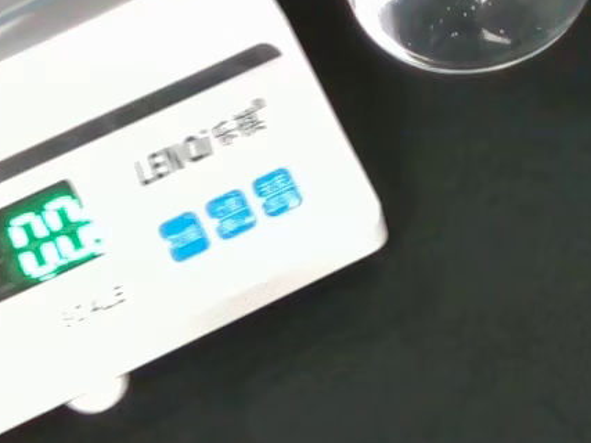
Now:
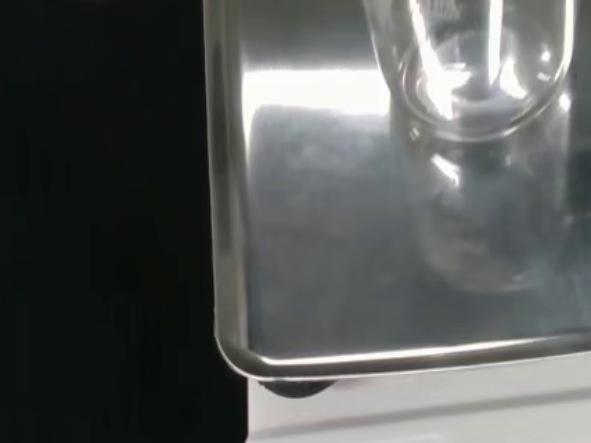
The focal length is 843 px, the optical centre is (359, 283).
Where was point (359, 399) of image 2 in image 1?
out of view
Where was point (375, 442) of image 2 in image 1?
out of view
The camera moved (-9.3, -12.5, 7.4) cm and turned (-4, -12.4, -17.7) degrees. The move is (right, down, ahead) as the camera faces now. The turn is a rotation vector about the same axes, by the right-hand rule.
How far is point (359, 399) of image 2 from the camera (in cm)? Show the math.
Match in image 1: out of view, so can't triangulate
Depth: about 21.5 cm
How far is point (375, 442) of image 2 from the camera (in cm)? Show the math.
Match in image 1: out of view, so can't triangulate
Depth: about 21.0 cm
